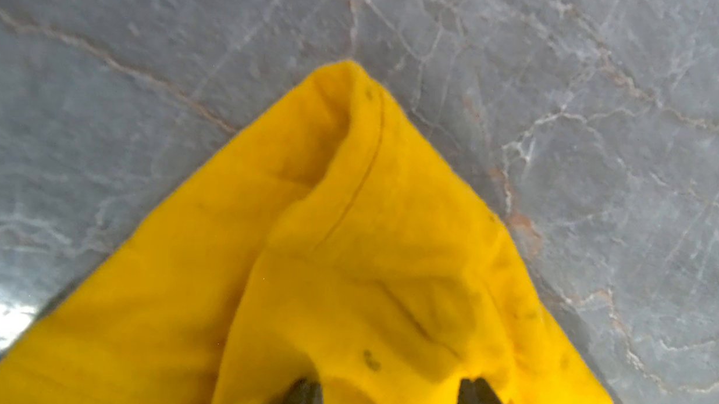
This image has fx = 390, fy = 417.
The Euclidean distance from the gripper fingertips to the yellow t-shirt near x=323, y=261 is 3.8 cm.
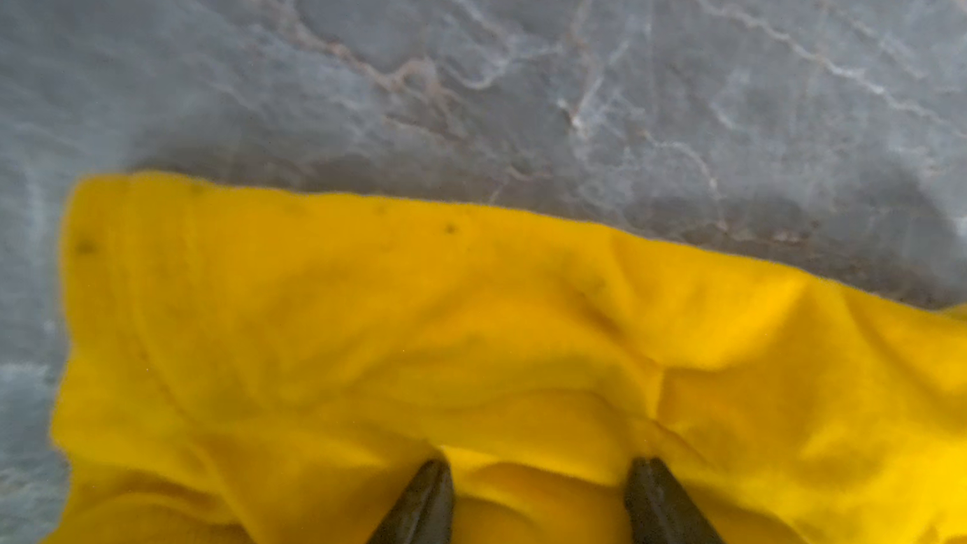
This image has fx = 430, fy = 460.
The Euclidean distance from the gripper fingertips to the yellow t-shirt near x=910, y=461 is 7.9 cm.
